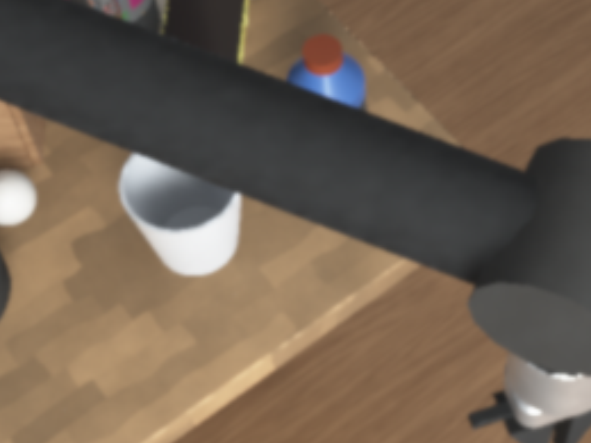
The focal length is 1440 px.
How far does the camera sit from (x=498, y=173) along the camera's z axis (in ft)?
2.271

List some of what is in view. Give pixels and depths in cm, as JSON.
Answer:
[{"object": "ball", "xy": [7, 196], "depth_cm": 114.9}]

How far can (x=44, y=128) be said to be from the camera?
1.224m

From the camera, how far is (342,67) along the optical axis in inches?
43.24

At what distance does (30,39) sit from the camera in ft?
2.383

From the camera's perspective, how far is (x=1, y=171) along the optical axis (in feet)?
3.816

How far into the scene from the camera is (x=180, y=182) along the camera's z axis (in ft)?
3.769
